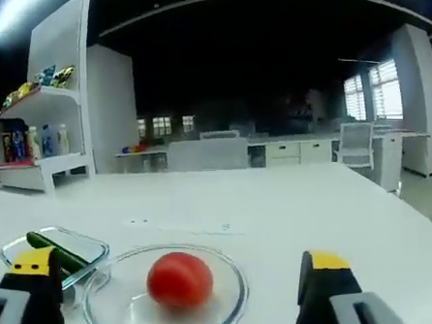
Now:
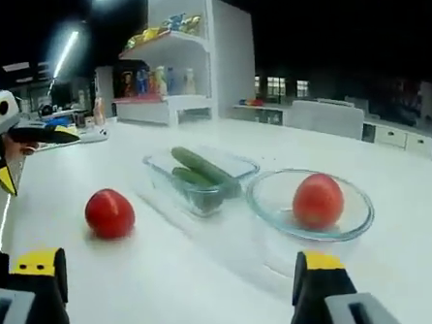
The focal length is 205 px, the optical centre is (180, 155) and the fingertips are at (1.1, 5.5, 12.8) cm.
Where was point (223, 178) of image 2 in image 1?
[77, 265]
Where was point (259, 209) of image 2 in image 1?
[96, 323]
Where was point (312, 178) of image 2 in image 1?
[163, 260]
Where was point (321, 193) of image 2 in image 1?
[176, 279]
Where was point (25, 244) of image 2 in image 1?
out of view
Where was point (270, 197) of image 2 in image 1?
[128, 278]
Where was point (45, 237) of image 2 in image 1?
out of view
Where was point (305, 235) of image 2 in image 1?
out of view
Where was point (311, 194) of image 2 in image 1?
[164, 282]
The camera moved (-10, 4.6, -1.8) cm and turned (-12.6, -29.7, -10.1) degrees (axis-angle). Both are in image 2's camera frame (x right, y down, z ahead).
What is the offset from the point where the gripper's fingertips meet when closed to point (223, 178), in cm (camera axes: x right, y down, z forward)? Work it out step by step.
Same point in image 1: (77, 265)
Lens distortion: too large to triangulate
Depth ≈ 34.2 cm
Right of the camera ≈ 7.4 cm
Down from the camera ≈ 3.9 cm
From the fingertips = (right, down, depth) - fingertips = (7.4, 3.9, 34.2) - (1.1, 5.5, 12.8) = (6.3, -1.6, 21.4) cm
Between the fingers? no
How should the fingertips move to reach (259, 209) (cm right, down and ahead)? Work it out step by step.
Same point in image 1: (96, 323)
Lens distortion: too large to triangulate
Depth ≈ 19.2 cm
Right of the camera ≈ 8.0 cm
Down from the camera ≈ 5.5 cm
From the fingertips = (right, down, depth) - fingertips = (8.0, 5.5, 19.2) - (1.1, 5.5, 12.8) = (6.9, 0.0, 6.4) cm
Between the fingers? no
